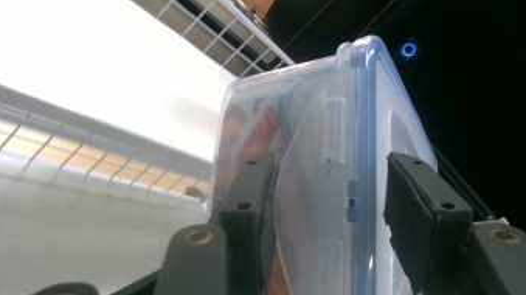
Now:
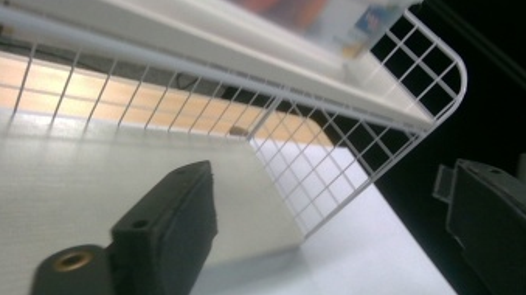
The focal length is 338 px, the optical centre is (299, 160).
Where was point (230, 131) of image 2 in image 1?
[186, 191]
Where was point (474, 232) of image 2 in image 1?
on the gripper
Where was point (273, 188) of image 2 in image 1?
hidden
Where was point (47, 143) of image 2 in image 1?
[16, 181]
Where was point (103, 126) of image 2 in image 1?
[70, 172]
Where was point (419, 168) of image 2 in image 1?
hidden
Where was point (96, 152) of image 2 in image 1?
[59, 195]
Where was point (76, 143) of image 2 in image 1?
[43, 184]
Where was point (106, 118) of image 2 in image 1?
[74, 165]
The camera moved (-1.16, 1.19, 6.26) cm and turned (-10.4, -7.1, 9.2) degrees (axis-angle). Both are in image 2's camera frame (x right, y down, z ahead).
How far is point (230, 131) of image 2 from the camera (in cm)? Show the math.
Same point in image 1: (186, 191)
Lens distortion: small
Without the rotation = (186, 191) rotated by (10.4, 7.1, -9.2) degrees = (233, 143)
Shift in y = 143 - 131 = 12 px
Pixels from centre = 143 - 160 = -17 px
Depth = (focal length * move down - pixels from centre * move ahead) / shift = (338 * 1.19 - (-17) * 6.26) / 12 = (402.22 - (-106.42)) / 12 = 508.64 / 12 = 42.4 cm
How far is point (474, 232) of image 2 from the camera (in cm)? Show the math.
Same point in image 1: it moves with the camera, so can't triangulate
Depth ≈ 8.5 cm
